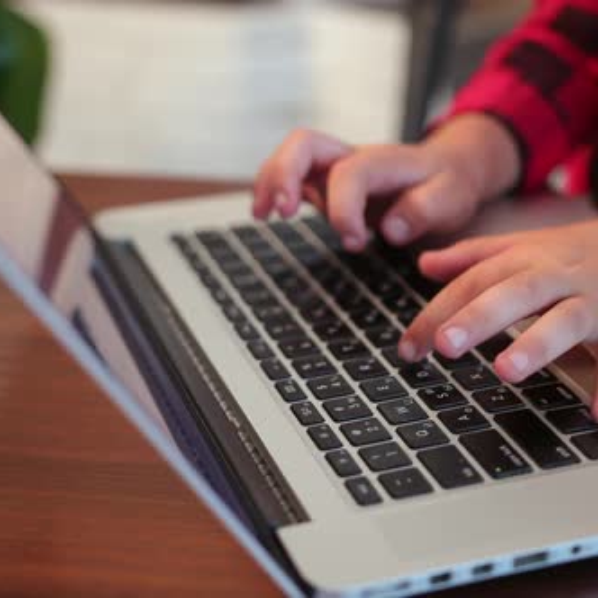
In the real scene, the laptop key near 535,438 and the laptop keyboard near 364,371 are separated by 9.3 cm, point to point.
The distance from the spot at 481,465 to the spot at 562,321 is 9.1 cm.
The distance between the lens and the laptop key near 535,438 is 76.0 cm.
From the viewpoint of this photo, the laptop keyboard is 81.8 cm away.
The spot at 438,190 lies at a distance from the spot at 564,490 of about 28.6 cm.
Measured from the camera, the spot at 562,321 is 79.9 cm away.
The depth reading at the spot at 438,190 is 97.7 cm.
